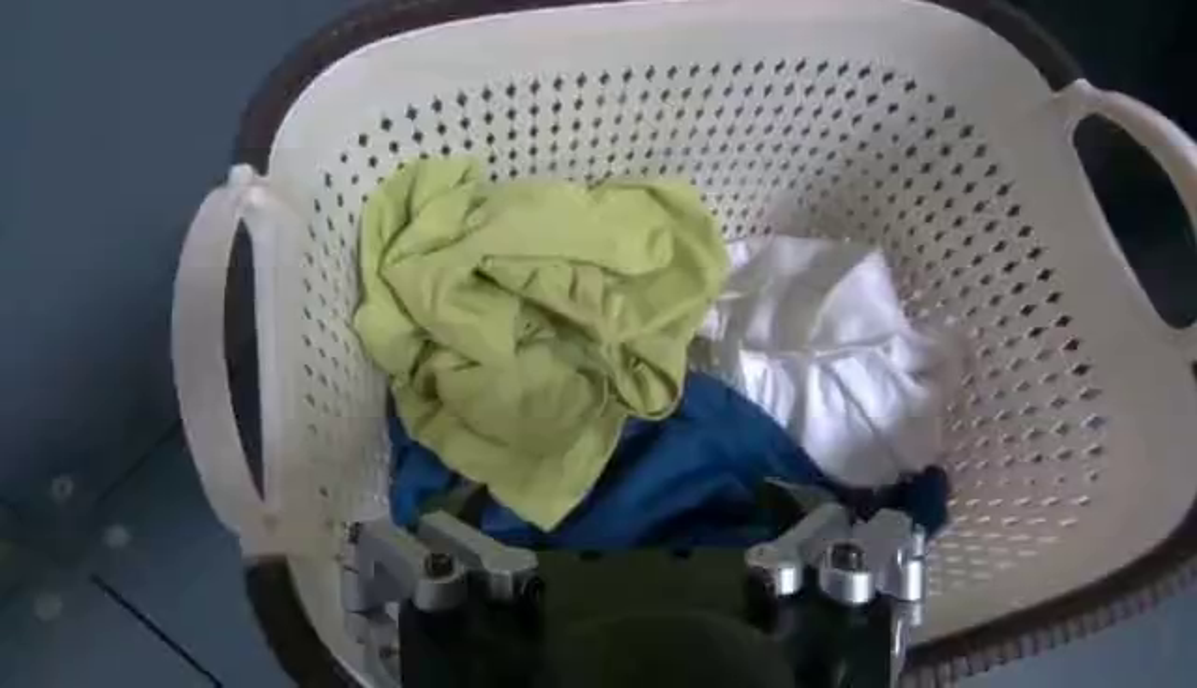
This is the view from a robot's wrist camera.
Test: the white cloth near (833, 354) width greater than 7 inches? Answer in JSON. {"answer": false}
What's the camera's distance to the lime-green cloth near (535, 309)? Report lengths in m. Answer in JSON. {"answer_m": 0.322}
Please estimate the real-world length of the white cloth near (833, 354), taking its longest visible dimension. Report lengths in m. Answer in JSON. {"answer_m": 0.157}
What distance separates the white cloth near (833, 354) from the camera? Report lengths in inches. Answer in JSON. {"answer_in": 13.4}
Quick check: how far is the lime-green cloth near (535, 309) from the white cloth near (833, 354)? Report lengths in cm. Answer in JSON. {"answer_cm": 16.5}
